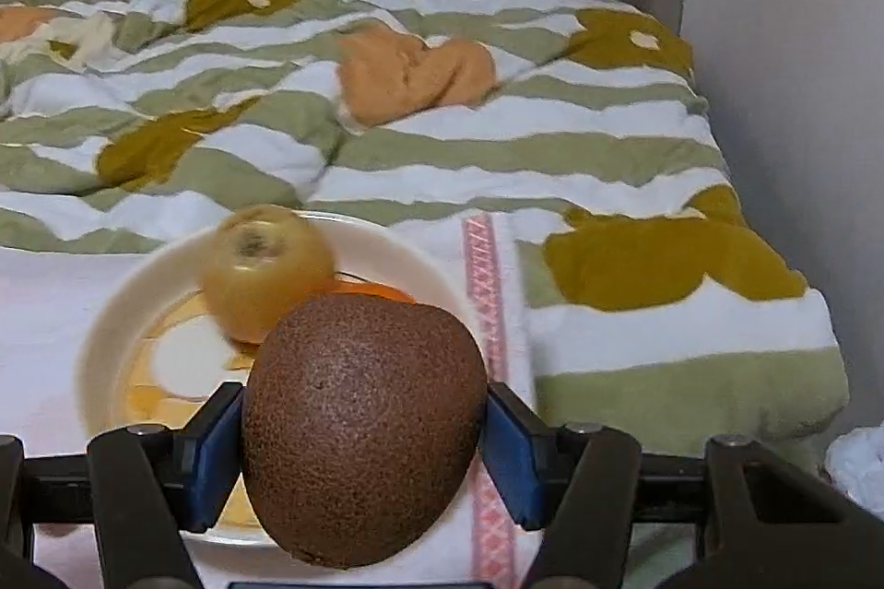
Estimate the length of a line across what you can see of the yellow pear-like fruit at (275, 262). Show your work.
Real span ≈ 6.9 cm
Edges: (205, 310), (320, 233)
Apparent span = √((320 - 205)² + (310 - 233)²) = 138 px
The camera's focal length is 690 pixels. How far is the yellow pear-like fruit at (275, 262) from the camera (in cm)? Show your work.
Distance = focal length × real span / apparent span = 690 × 6.9 / 138 = 34.5 cm
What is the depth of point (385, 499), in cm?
11.5
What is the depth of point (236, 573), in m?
0.262
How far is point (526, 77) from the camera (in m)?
0.908
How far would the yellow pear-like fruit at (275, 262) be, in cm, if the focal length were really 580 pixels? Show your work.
Distance = focal length × real span / apparent span = 580 × 6.9 / 138 = 29.0 cm
